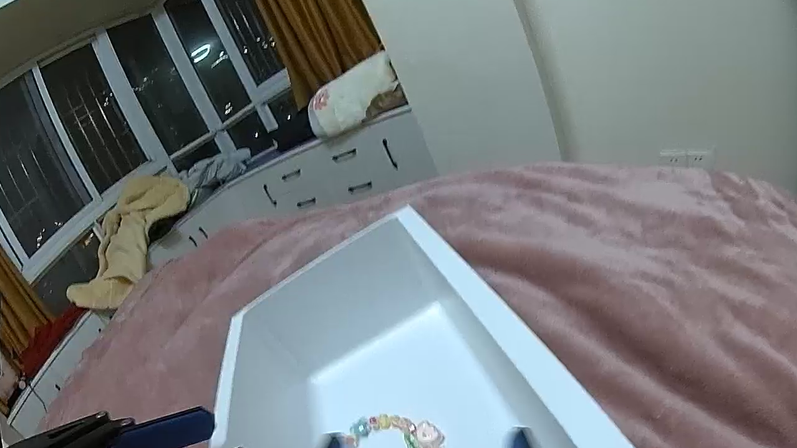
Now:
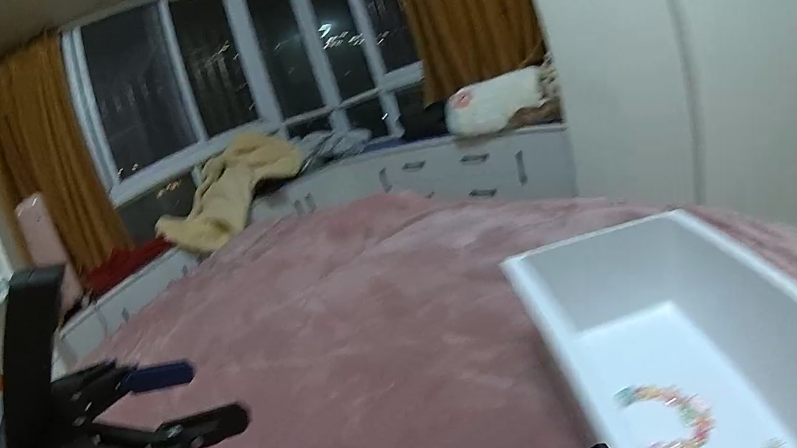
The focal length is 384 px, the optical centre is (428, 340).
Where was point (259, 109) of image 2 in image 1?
[144, 151]
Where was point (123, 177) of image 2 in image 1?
[30, 252]
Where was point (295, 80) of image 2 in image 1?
[177, 110]
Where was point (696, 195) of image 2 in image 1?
[561, 143]
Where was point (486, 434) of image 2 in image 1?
out of view
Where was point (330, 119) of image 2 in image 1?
[216, 142]
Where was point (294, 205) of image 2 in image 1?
[189, 241]
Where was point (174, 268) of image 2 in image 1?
[90, 332]
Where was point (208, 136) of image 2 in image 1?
[100, 192]
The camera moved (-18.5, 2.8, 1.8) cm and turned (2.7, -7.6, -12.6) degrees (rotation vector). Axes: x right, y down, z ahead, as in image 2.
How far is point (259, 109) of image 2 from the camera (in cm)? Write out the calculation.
In image 1: (144, 151)
Lens distortion: too large to triangulate
Estimated depth ≈ 209.6 cm
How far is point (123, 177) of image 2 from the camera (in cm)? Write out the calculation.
In image 1: (30, 252)
Lens distortion: too large to triangulate
Estimated depth ≈ 152.4 cm
